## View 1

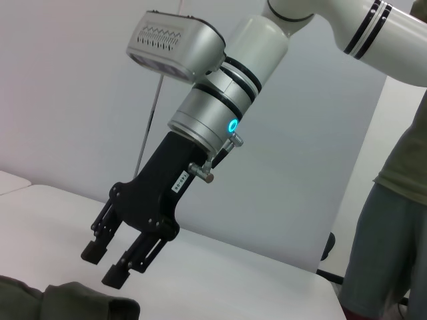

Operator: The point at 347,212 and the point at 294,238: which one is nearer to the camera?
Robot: I'd say the point at 294,238.
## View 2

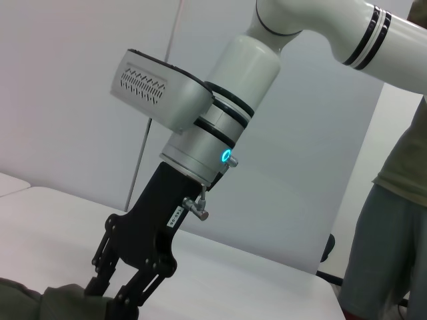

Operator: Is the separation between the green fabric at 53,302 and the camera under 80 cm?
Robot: yep
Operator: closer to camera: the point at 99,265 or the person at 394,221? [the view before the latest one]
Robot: It's the point at 99,265.
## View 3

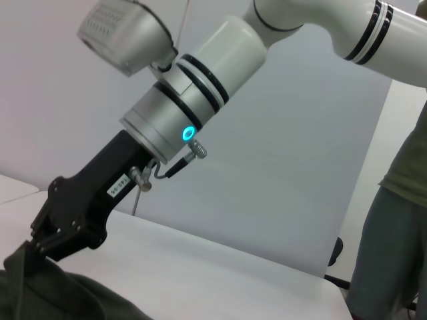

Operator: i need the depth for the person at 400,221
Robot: Depth: 88.3 cm.
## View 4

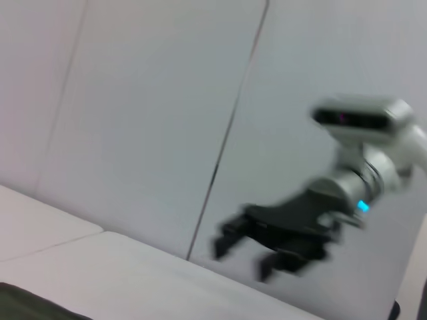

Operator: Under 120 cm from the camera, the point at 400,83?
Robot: yep
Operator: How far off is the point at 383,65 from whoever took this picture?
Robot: 74.8 cm.
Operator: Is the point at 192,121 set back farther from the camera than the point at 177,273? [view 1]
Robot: nope
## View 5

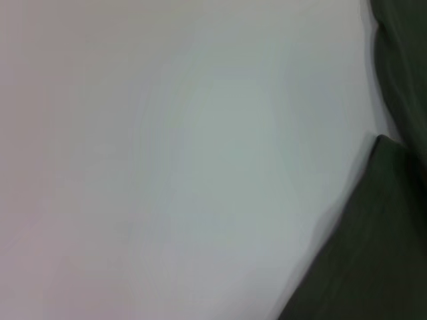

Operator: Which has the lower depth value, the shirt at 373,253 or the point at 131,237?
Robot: Closer: the point at 131,237
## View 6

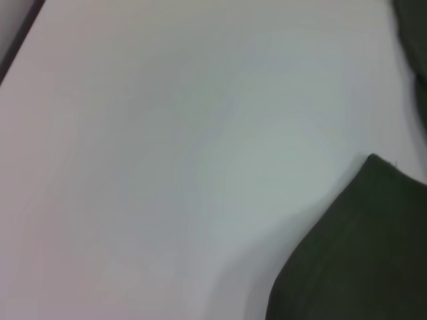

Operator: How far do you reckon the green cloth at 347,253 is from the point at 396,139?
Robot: Roughly 10.5 cm in a straight line.
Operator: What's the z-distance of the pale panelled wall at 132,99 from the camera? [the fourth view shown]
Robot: It's roughly 86.7 cm from the lens.
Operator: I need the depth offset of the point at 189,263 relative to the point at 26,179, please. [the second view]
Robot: That's about -17.2 cm.
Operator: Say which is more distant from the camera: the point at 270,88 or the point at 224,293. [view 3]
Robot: The point at 270,88 is further.
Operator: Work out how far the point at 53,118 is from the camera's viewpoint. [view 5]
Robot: About 21.6 cm from the camera.
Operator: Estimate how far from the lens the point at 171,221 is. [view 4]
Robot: The depth is 84.8 cm.
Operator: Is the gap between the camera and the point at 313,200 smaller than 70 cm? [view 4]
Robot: yep
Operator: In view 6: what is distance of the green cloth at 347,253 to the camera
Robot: Close to 25.9 cm.
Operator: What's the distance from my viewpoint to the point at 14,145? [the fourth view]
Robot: Close to 94.0 cm.
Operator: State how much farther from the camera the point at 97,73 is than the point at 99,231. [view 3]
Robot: Something like 42.9 cm.
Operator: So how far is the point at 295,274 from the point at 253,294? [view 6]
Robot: Somewhere around 2.9 cm.
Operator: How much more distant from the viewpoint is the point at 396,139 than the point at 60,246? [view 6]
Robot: 7.1 cm more distance.
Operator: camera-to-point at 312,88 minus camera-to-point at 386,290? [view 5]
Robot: Around 4.4 cm deeper.
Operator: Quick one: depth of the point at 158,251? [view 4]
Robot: I'd say 83.1 cm.
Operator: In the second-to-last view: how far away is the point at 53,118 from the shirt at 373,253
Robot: Straight line: 19.4 cm.
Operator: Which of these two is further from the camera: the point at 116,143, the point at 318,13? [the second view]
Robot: The point at 116,143 is further.
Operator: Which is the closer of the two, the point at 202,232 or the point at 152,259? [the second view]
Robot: The point at 152,259, by the look of it.
